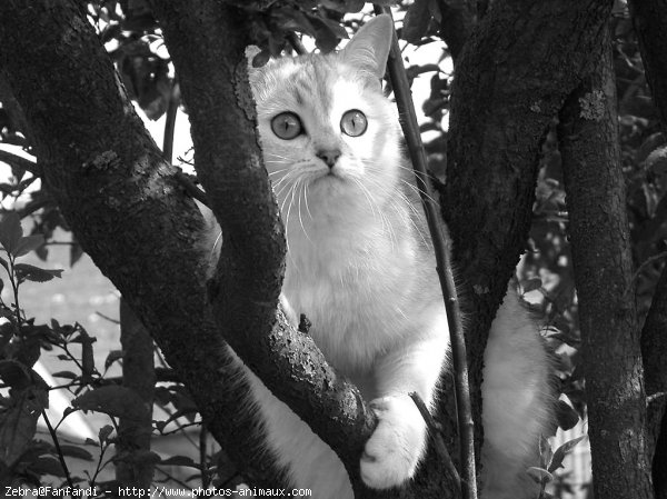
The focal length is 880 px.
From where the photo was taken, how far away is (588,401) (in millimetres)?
2383

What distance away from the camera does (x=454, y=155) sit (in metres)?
2.42

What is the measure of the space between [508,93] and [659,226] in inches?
37.8

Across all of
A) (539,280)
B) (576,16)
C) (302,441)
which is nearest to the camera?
(576,16)

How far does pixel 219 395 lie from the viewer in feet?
7.88

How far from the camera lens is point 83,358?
2855mm

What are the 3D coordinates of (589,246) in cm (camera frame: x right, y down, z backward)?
(71, -1, -242)

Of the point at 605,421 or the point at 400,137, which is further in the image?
the point at 400,137

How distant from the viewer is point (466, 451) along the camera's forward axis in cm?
178

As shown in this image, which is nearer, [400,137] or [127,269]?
[127,269]

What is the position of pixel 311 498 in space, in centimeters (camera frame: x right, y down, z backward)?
(-7, 75, -264)

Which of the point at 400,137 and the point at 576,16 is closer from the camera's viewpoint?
the point at 576,16

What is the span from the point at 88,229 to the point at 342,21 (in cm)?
154

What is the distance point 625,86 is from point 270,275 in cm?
231

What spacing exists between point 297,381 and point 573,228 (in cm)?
107

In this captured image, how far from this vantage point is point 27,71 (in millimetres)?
2039

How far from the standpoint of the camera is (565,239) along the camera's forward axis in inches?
144

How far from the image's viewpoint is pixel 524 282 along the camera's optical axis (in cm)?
318

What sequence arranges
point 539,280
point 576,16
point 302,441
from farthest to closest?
point 539,280
point 302,441
point 576,16

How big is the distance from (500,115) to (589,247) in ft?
1.48

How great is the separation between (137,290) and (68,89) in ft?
1.79

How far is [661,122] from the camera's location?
8.09ft

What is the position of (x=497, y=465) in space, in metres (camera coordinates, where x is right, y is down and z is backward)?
(0.53, 0.69, -2.83)
